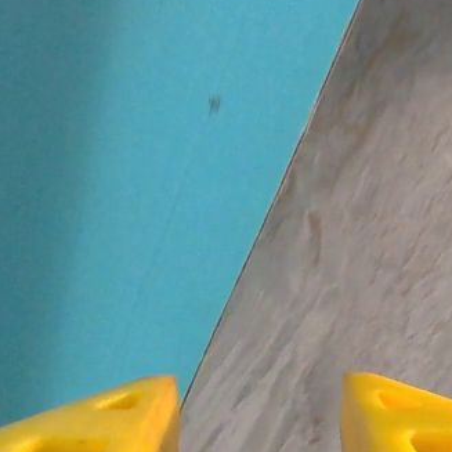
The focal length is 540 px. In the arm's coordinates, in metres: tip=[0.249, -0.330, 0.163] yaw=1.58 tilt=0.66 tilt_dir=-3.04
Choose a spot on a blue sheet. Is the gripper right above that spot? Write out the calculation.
Blue sheet: at (133, 107)
Where the gripper would land: (280, 354)
Gap right in the picture ≈ -0.035 m
Gap up in the picture ≈ 0.069 m
Picture right, in the arm's axes = (cos(yaw), sin(yaw)) = (cos(1.58), sin(1.58)) = (-0.009, 1.000)
Picture up, in the arm's axes = (-sin(yaw), cos(yaw)) = (-1.000, -0.009)
Move = gap right × picture right + gap up × picture up = -0.035 × (-0.009, 1.000) + 0.069 × (-1.000, -0.009) = (-0.069, -0.036) m
Goal = tip + move = (0.249, -0.330) + (-0.069, -0.036) = (0.180, -0.366) m
Distance to move = √((-0.069)² + (-0.036)²) = 0.078 m
Lined up (within 0.02 m)? 0.078 ≥ 0.02, so no
